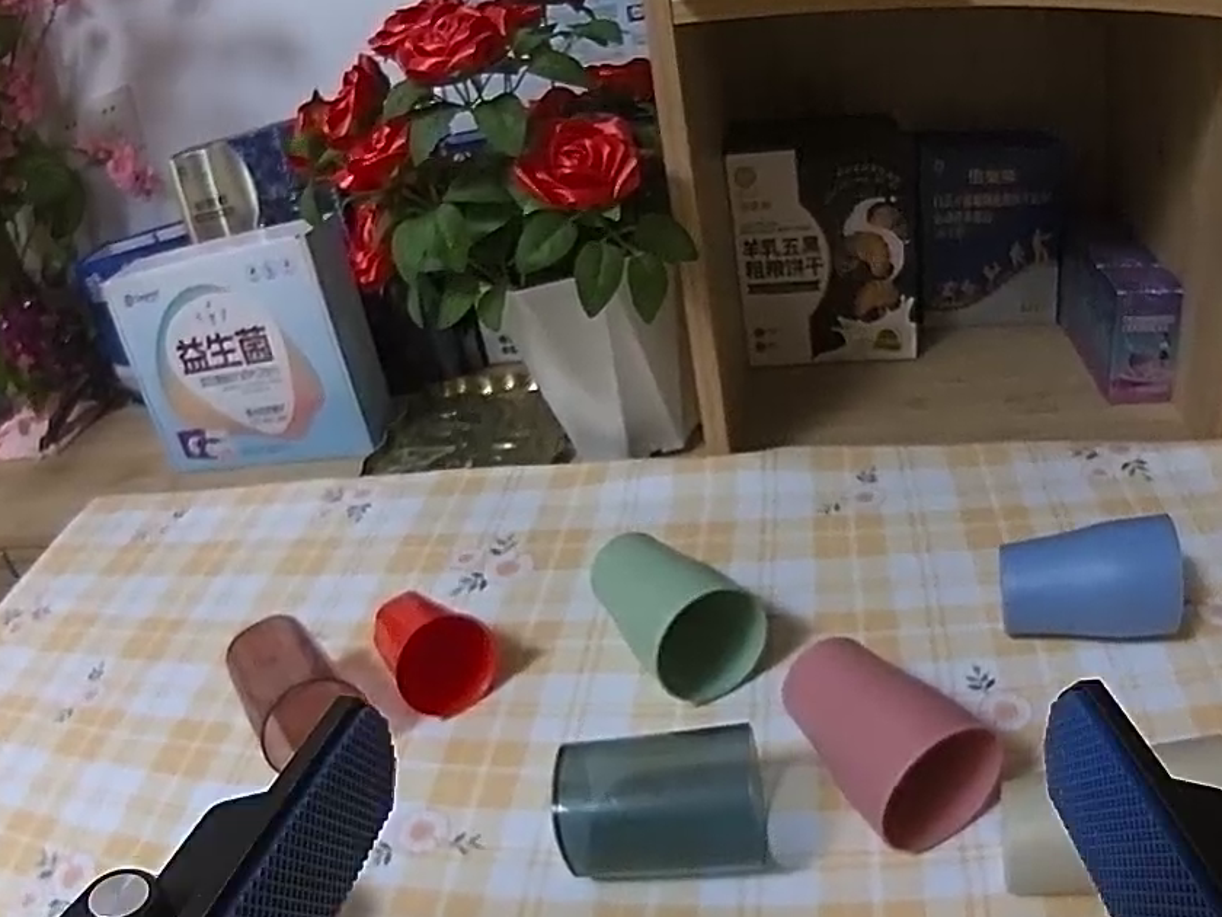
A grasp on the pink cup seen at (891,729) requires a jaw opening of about 6 centimetres.
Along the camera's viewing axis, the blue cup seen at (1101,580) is 47 centimetres out.
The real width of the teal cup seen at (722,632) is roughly 6 centimetres.
